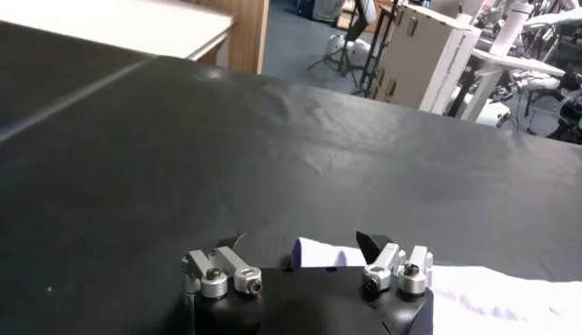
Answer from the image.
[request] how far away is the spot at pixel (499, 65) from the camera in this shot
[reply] 130.6 centimetres.
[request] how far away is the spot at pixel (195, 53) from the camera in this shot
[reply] 75.5 centimetres.
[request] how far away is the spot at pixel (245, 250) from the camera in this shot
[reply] 26.7 centimetres.
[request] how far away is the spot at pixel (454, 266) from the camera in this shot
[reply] 29.4 centimetres.
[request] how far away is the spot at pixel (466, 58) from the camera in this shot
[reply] 117.6 centimetres.
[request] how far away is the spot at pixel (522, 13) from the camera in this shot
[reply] 117.0 centimetres.
